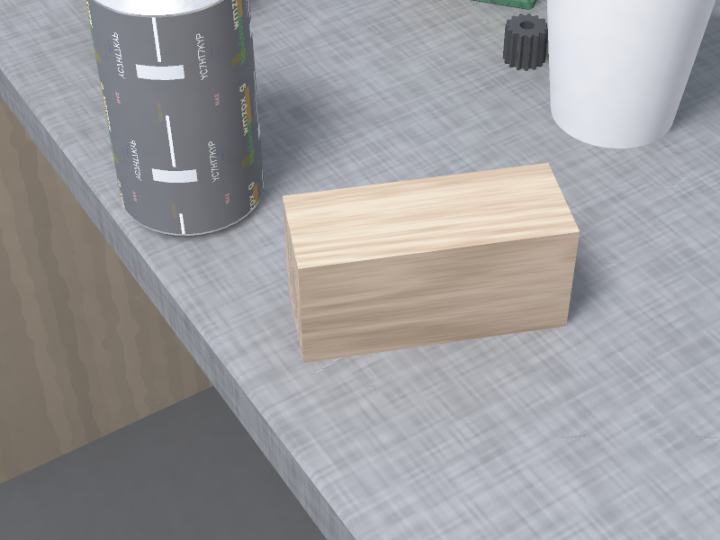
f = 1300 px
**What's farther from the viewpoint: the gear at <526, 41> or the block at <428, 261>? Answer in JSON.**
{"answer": "gear"}

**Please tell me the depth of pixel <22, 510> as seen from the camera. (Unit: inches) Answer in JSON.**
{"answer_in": 62.6}

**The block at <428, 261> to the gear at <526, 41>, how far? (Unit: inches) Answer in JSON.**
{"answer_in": 8.1}

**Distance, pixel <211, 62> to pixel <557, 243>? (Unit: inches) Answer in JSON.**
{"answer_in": 6.1}

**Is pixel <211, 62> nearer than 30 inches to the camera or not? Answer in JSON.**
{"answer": true}

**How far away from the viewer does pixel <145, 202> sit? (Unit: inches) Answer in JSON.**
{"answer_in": 22.5}

